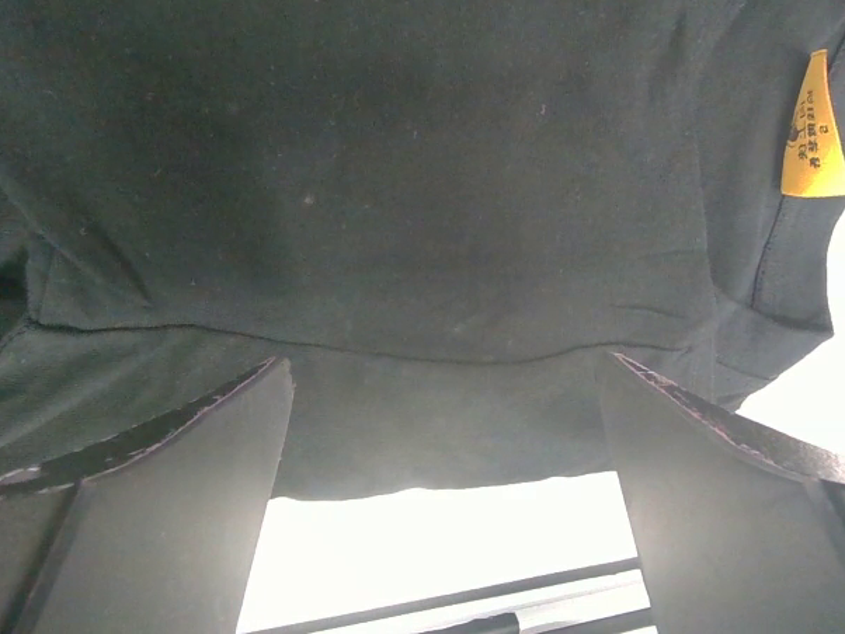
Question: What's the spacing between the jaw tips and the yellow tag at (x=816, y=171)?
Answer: About 13.9 centimeters.

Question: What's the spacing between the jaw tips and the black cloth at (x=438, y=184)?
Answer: About 5.6 centimeters.

